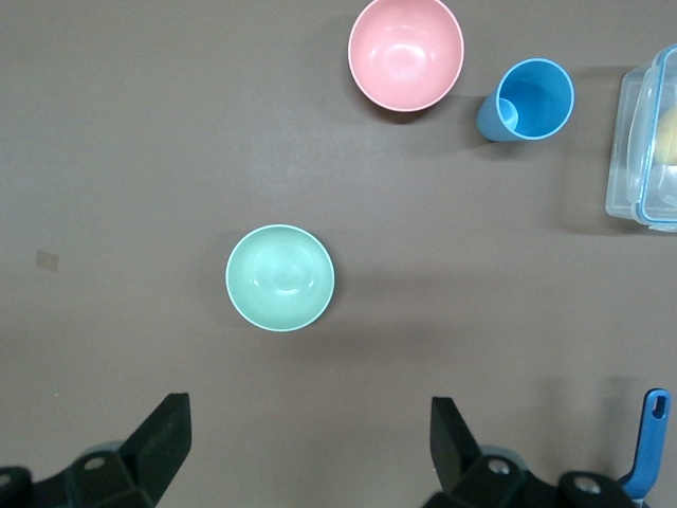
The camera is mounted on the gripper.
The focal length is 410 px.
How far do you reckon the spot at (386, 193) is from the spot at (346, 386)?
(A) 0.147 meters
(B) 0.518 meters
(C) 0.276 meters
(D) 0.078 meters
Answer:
C
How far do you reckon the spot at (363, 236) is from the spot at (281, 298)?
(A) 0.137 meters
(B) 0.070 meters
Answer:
A
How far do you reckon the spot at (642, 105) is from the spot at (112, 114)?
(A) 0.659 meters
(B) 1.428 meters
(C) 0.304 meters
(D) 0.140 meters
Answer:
A
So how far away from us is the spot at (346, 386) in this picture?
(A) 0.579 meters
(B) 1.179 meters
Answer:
A
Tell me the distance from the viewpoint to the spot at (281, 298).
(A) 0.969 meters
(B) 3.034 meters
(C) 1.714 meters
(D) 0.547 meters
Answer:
D
